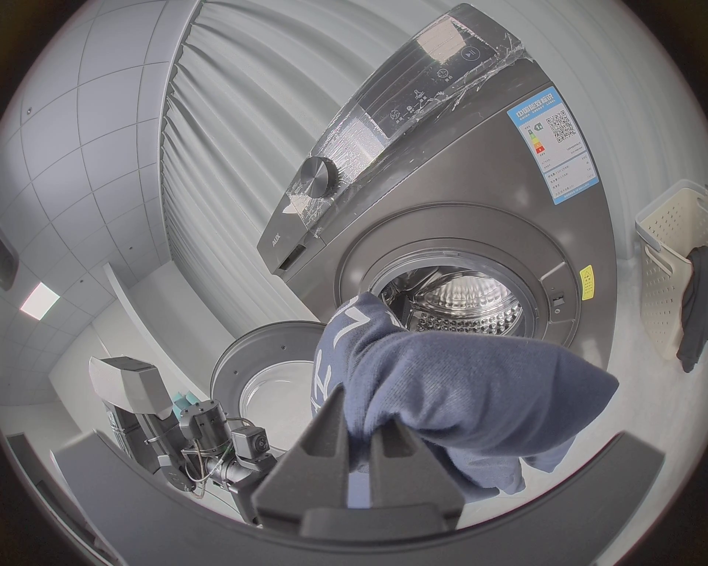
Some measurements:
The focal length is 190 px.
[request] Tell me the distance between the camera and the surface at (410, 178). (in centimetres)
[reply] The surface at (410, 178) sits about 20.4 cm away.
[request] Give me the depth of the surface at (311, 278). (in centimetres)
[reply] I'd estimate 41.1 cm.
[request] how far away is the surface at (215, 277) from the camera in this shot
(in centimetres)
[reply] The surface at (215, 277) sits about 211.0 cm away.
